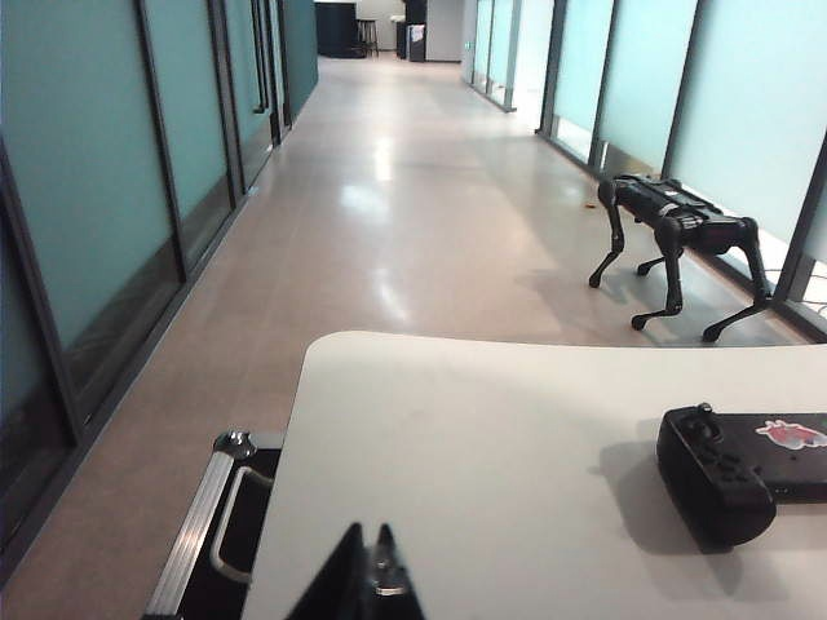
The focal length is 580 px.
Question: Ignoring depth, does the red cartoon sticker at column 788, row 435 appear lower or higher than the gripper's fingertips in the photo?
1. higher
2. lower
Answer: 1.

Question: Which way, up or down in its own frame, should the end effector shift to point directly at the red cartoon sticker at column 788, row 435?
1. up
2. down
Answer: 2.

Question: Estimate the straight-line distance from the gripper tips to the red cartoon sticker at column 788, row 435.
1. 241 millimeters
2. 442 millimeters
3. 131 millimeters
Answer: 2.

